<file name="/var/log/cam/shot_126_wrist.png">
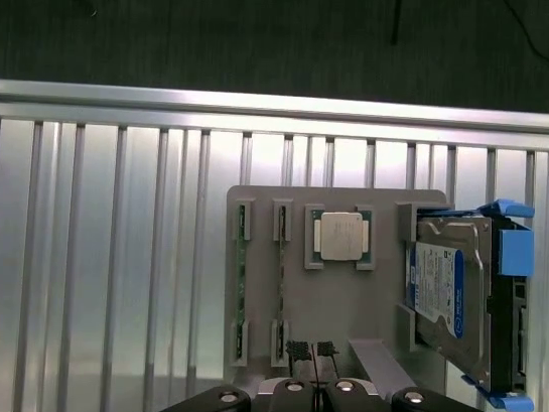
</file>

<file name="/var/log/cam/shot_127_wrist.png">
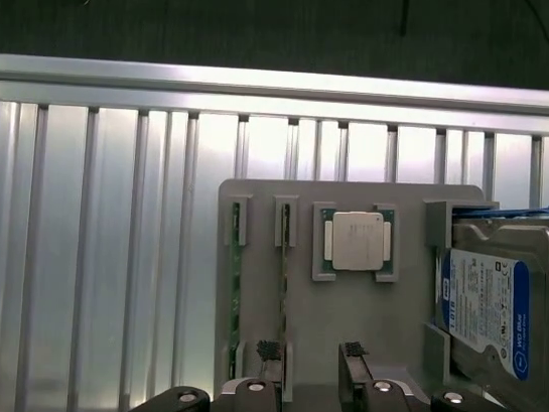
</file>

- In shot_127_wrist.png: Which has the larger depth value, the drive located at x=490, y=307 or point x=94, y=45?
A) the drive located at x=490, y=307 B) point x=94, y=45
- B
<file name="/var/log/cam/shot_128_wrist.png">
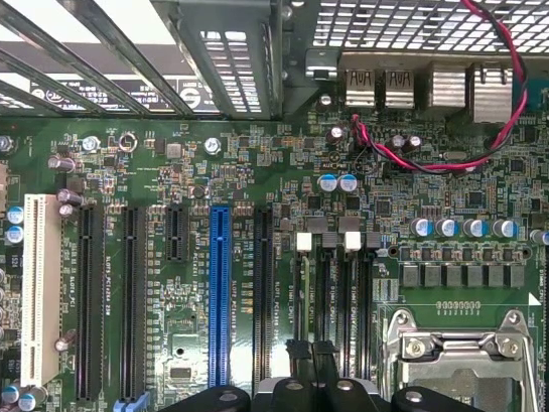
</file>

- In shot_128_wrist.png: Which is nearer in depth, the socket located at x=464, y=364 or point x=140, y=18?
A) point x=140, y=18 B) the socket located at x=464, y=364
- A
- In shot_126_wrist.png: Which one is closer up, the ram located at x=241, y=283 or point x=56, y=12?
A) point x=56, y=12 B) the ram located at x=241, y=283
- B
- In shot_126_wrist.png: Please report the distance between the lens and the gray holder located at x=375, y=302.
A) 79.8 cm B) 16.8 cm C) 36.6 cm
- C
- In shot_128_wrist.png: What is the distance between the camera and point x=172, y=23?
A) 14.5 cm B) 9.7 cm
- B
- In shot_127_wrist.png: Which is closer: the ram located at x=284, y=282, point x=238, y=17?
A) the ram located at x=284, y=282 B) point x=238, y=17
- A
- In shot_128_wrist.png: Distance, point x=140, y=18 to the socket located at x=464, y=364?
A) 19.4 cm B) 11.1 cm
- A
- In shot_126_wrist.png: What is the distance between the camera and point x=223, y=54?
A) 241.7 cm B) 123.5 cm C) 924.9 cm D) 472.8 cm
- B
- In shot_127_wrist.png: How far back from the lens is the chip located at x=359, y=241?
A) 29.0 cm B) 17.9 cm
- A
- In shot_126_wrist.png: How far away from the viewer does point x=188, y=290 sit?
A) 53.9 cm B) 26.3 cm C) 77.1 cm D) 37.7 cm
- D
